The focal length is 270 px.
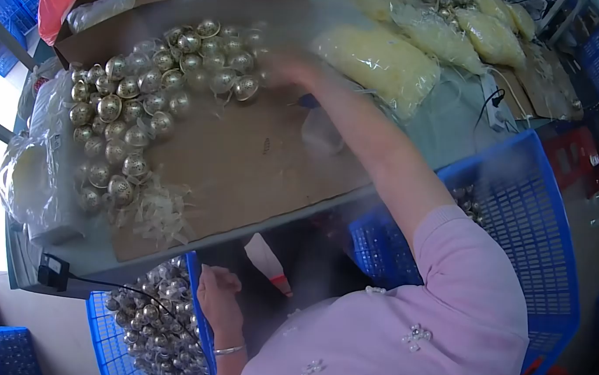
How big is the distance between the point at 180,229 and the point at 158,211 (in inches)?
2.07

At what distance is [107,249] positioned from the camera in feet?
1.418

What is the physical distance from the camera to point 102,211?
44.6 cm

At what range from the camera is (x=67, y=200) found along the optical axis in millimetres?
389

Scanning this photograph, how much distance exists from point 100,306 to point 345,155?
1007 mm

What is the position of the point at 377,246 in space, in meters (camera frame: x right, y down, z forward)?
(0.275, 0.205, 0.898)

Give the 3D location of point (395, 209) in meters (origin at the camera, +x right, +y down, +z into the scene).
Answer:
(0.117, 0.026, 0.313)

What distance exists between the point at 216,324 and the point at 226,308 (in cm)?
3.3

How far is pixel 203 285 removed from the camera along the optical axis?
40.6 centimetres

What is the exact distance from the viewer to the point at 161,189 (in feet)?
1.492

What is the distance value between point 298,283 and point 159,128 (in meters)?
0.474

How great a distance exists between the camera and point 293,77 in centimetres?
43.6

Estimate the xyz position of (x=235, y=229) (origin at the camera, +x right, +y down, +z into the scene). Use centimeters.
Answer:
(-11.6, 7.8, 48.1)

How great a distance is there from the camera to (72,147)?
432 millimetres

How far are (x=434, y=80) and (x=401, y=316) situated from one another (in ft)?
1.885

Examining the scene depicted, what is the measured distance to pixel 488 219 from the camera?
2.649 feet

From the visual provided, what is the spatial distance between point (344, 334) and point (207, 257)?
48.1cm

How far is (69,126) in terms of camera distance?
1.375ft
